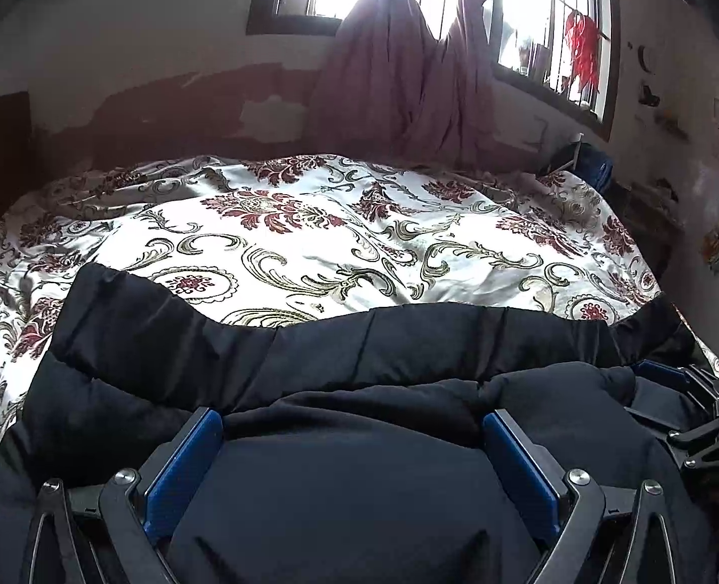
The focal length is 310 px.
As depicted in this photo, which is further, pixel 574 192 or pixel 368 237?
pixel 574 192

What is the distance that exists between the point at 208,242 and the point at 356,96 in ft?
2.74

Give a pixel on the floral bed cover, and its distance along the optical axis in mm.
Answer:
(338, 245), 367 mm

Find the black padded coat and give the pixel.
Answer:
(308,355)

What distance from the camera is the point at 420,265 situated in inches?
16.84

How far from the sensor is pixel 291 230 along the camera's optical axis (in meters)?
0.35

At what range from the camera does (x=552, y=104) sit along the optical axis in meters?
1.01

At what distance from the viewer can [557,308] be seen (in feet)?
1.03

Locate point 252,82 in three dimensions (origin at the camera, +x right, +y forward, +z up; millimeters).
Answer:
(-338, 800, 696)

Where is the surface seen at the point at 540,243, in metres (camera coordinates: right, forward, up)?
(0.271, 0.404, 0.079)

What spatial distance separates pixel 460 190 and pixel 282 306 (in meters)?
0.70

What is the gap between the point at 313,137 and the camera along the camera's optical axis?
943 millimetres

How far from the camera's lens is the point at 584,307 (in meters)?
0.30

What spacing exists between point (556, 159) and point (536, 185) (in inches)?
13.25

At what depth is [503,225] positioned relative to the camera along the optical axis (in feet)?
1.47

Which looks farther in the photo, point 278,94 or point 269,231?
point 278,94

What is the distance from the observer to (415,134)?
964 mm

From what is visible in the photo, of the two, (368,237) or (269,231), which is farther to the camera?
(368,237)

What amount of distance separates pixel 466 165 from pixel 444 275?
33.69 inches
